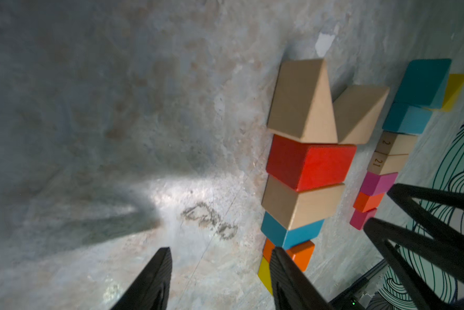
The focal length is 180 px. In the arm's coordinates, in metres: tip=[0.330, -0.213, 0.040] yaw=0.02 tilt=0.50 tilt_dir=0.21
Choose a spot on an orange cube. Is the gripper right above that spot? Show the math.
Orange cube: at (300, 252)
Where the gripper would land: (198, 219)
Gap right in the image ≈ 0.078 m
Gap up in the image ≈ -0.043 m
Image right, in the arm's axes = (cos(yaw), sin(yaw)) = (cos(0.02), sin(0.02)) = (1.000, 0.020)
Image up, in the arm's axes = (-sin(yaw), cos(yaw)) = (-0.020, 1.000)
Move = gap right * image right + gap up * image up = 0.078 * (1.000, 0.020) + (-0.043) * (-0.020, 1.000) = (0.079, -0.041) m
Goal = tip + move = (0.330, -0.213) + (0.079, -0.041) = (0.409, -0.254) m
Distance to move = sqrt(0.079^2 + (-0.041)^2) = 0.089 m
Lined up (within 0.02 m)? 0.089 >= 0.02, so no
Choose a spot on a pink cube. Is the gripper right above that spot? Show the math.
Pink cube: at (377, 184)
Where the gripper would land: (198, 219)
Gap right in the image ≈ 0.237 m
Gap up in the image ≈ -0.033 m, after correcting for the viewing angle (in raw pixels, the point is above the landing spot)
Image right, in the arm's axes = (cos(yaw), sin(yaw)) = (cos(0.02), sin(0.02)) = (1.000, 0.020)
Image up, in the arm's axes = (-sin(yaw), cos(yaw)) = (-0.020, 1.000)
Move = gap right * image right + gap up * image up = 0.237 * (1.000, 0.020) + (-0.033) * (-0.020, 1.000) = (0.238, -0.028) m
Goal = tip + move = (0.330, -0.213) + (0.238, -0.028) = (0.568, -0.241) m
Distance to move = sqrt(0.238^2 + (-0.028)^2) = 0.240 m
Lined up (within 0.02 m)? 0.240 >= 0.02, so no
